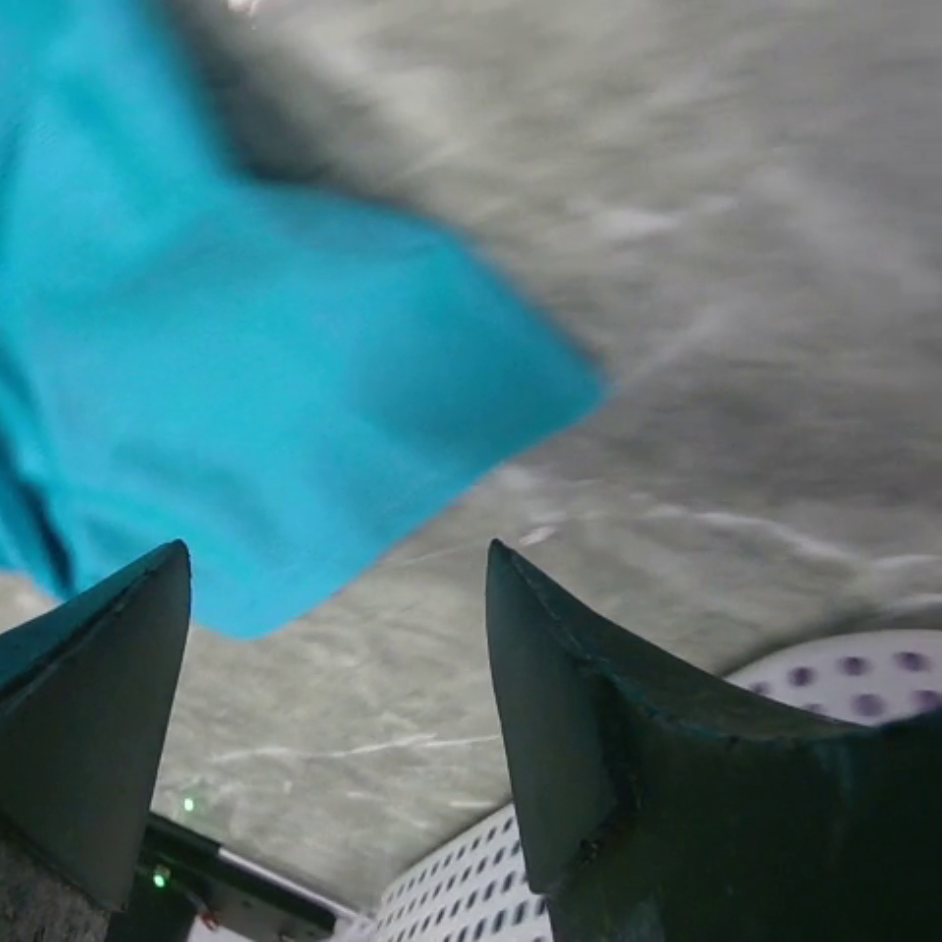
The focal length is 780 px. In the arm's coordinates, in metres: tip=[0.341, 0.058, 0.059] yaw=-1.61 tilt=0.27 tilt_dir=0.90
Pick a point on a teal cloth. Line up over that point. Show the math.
Teal cloth: pixel (28, 341)
Spot straight below the gripper: (382, 425)
Gap right in the picture ≈ -0.085 m
Gap up in the picture ≈ 0.015 m
Picture right, in the arm's axes = (cos(yaw), sin(yaw)) = (cos(-1.61), sin(-1.61)) = (-0.039, -0.999)
Picture up, in the arm's axes = (-sin(yaw), cos(yaw)) = (0.999, -0.039)
Move = gap right × picture right + gap up × picture up = -0.085 × (-0.039, -0.999) + 0.015 × (0.999, -0.039) = (0.018, 0.084) m
Target = tip + move = (0.341, 0.058) + (0.018, 0.084) = (0.359, 0.142) m
Distance to move = √(0.018² + 0.084²) = 0.086 m
Lined up before moving (within 0.02 m)? 0.086 ≥ 0.02, so no
